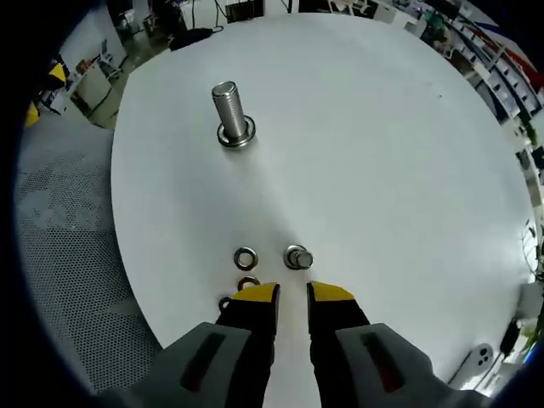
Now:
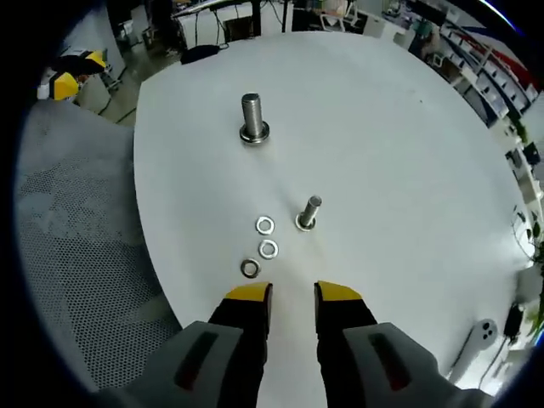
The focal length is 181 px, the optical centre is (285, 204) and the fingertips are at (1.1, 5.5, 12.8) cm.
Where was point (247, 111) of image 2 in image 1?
[222, 107]
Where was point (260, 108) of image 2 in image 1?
[239, 102]
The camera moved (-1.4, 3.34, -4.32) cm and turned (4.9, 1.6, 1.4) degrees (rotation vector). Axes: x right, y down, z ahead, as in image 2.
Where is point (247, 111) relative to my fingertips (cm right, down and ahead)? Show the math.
Same point in image 1: (222, 107)
Lens distortion: too large to triangulate
Estimated depth ≈ 16.4 cm
Right of the camera ≈ -3.8 cm
Down from the camera ≈ -9.5 cm
From the fingertips = (right, down, depth) − fingertips = (-3.8, -9.5, 16.4) − (1.1, 5.5, 12.8) = (-4.9, -15.0, 3.6) cm
Would closing now pinch that exact spot? no
